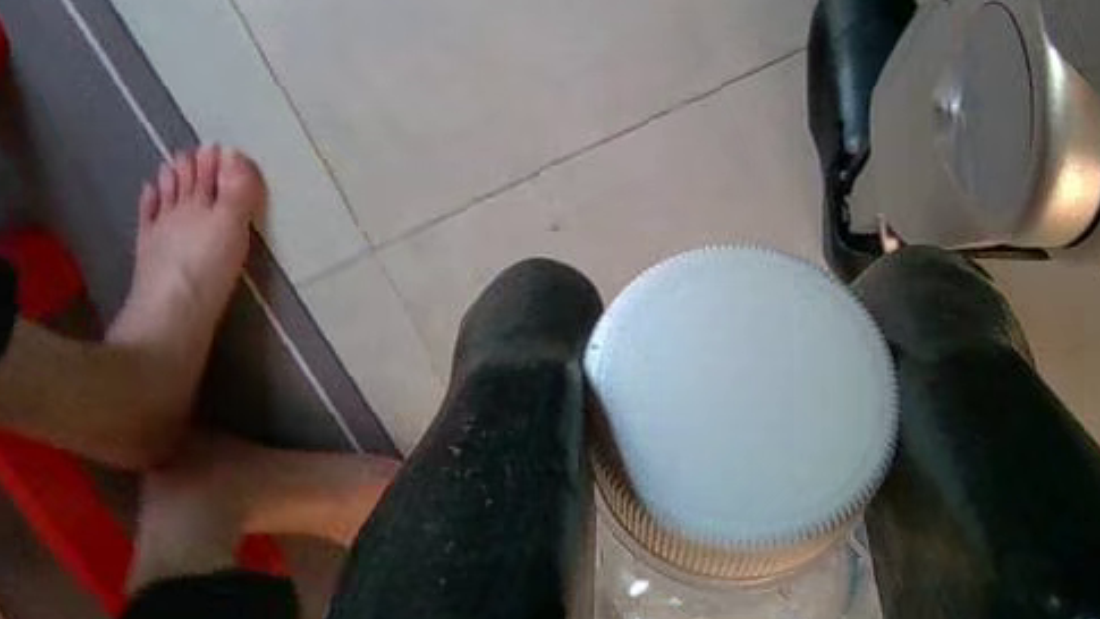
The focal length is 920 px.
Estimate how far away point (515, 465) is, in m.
0.063
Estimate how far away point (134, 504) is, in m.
0.679
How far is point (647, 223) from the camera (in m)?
0.648
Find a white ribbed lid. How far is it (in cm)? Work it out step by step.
Location: (742, 375)
Edge pixels: (726, 249), (762, 575)
Size in the image = √((762 − 726)² + (575 − 249)²) = 328 px
Real size ≈ 2.8 cm
Distance from the camera = focal length × real size ÷ size in the image = 920 × 2.8 ÷ 328 = 7.9 cm
